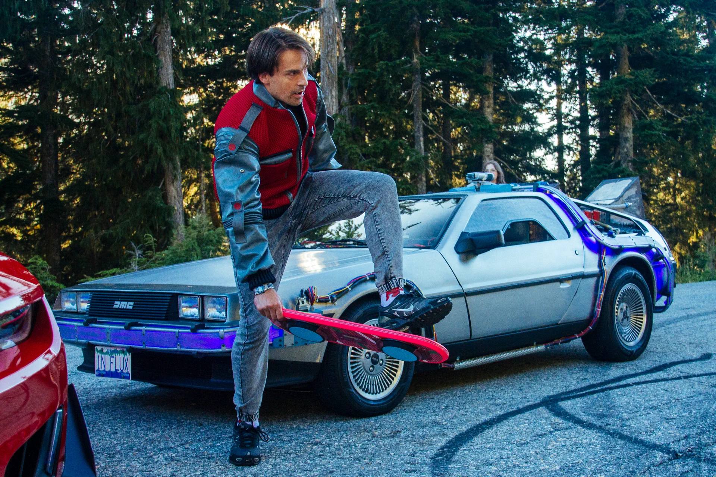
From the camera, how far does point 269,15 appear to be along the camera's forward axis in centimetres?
2145

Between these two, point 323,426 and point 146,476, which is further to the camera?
point 323,426

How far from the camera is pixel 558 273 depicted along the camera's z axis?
5.02 metres

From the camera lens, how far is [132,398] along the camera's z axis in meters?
4.61

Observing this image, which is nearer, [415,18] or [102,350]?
[102,350]

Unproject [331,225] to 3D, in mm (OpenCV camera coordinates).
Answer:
(-211, -102, 5219)

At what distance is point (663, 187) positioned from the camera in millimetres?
27469

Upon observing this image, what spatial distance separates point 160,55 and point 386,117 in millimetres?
7064

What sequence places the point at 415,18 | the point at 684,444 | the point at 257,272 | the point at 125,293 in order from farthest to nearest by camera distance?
1. the point at 415,18
2. the point at 125,293
3. the point at 684,444
4. the point at 257,272

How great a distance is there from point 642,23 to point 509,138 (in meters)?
5.96

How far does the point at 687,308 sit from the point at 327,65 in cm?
1075

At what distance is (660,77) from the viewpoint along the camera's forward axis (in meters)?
24.3

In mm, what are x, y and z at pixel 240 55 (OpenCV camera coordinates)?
(-4081, -6378, 22938)

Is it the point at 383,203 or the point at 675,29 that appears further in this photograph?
the point at 675,29

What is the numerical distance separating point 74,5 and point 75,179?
199 inches

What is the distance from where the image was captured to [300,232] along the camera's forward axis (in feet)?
11.3

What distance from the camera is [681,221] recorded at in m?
26.8

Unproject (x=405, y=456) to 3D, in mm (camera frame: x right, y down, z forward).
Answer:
(233, 1080, 3260)

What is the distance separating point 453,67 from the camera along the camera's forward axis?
2025 cm

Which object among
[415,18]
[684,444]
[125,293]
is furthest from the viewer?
[415,18]

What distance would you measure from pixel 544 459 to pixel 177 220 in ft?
50.2

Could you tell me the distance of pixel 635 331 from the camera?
18.4 feet

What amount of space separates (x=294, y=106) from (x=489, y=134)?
19.0 meters
